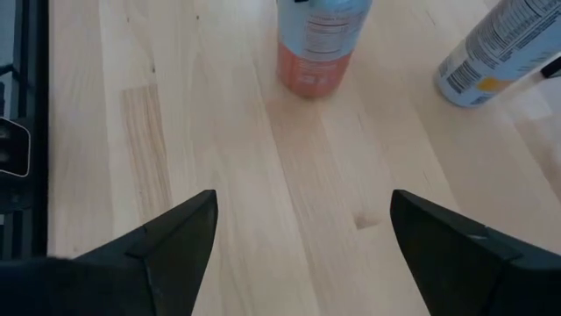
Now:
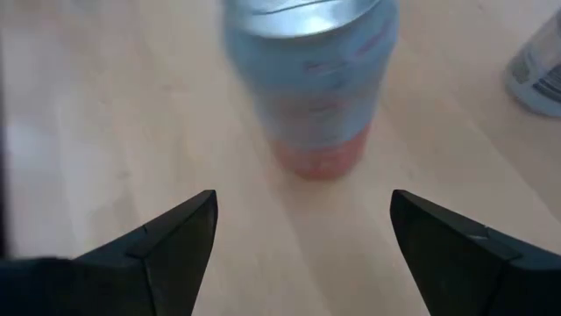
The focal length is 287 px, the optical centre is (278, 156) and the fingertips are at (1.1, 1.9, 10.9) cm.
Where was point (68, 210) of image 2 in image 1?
[102, 85]
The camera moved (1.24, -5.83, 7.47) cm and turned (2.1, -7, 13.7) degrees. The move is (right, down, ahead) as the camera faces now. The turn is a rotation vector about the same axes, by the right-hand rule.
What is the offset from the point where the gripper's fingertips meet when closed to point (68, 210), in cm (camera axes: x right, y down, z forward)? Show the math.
Match in image 1: (102, 85)
Lens distortion: small
Corrected for the turn = (102, 85) rotated by (-2.1, 7, -13.7) degrees = (138, 137)
Disparity in y = 137 - 210 = -73 px
Pixels from centre = 137 - 156 = -19 px
Depth = (focal length · move down - pixels from centre · move ahead) / disparity = (287 · (-5.83) - (-19) · 7.47) / (-73) = (-1673.21 - (-141.93)) / (-73) = -1531.28 / (-73) = 21.0 cm
Right of the camera ≈ -15.6 cm
Down from the camera ≈ 4.0 cm
Offset = (right, down, depth) - fingertips = (-15.6, 4.0, 21.0) - (1.1, 1.9, 10.9) = (-16.7, 2.1, 10.1) cm
Would the fingertips close on that exact spot? no
